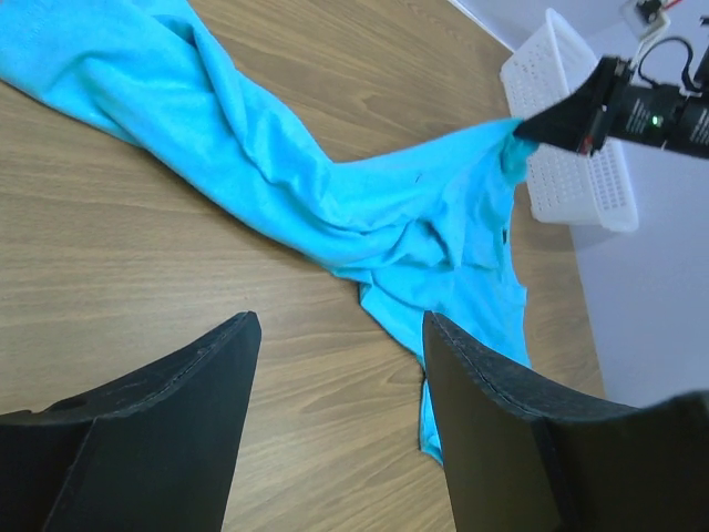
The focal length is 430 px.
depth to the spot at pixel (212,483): 10.4 cm
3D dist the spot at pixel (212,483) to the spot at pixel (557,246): 76.8 cm
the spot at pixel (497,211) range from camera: 52.8 cm
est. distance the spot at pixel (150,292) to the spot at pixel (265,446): 12.7 cm
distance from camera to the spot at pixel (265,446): 29.2 cm
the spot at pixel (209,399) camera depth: 10.3 cm
